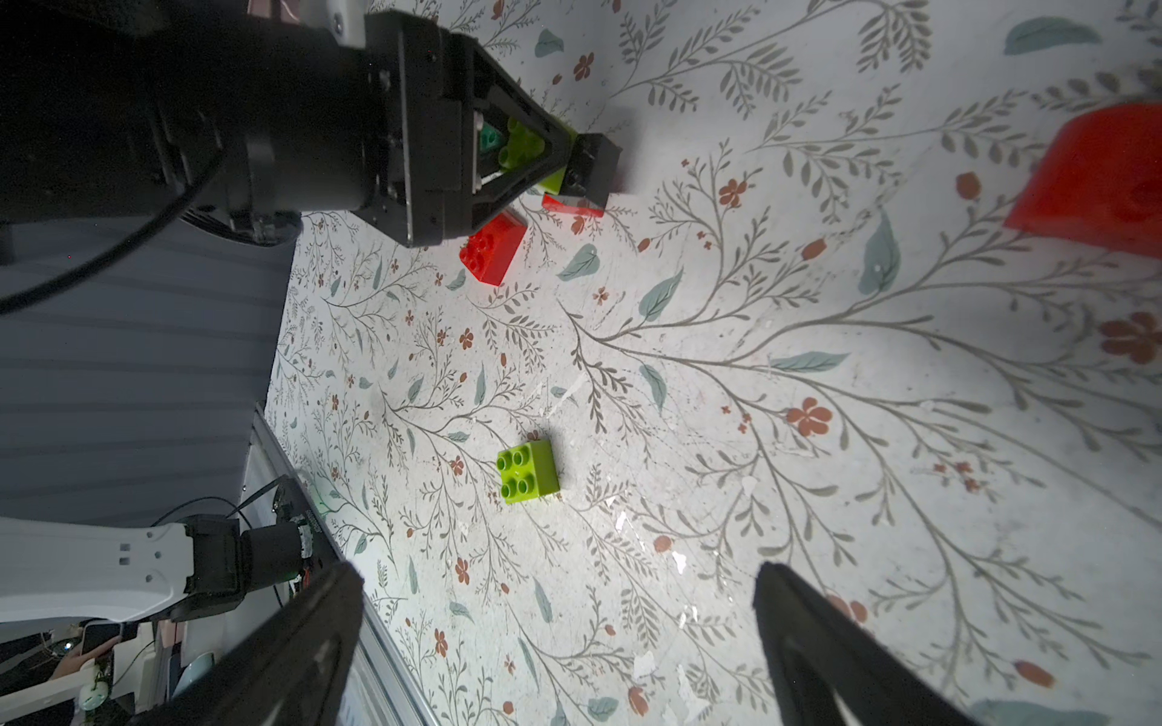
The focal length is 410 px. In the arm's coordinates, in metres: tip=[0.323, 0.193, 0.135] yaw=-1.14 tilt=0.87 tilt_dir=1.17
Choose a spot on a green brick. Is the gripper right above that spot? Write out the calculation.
Green brick: pixel (526, 464)
Where the gripper would land: (734, 502)
Error right in the image ≈ -0.119 m
Error up in the image ≈ 0.009 m
Image right, in the arm's axes = (cos(yaw), sin(yaw)) = (cos(-1.14), sin(-1.14)) = (0.418, -0.909)
Image up, in the arm's axes = (-sin(yaw), cos(yaw)) = (0.909, 0.418)
Move = error right * image right + error up * image up = -0.119 * (0.418, -0.909) + 0.009 * (0.909, 0.418) = (-0.042, 0.112) m
Goal = tip + move = (0.323, 0.193) + (-0.042, 0.112) = (0.281, 0.305) m
Distance to move = sqrt((-0.042)^2 + 0.112^2) = 0.120 m
Lined up (within 0.02 m)? 0.120 >= 0.02, so no
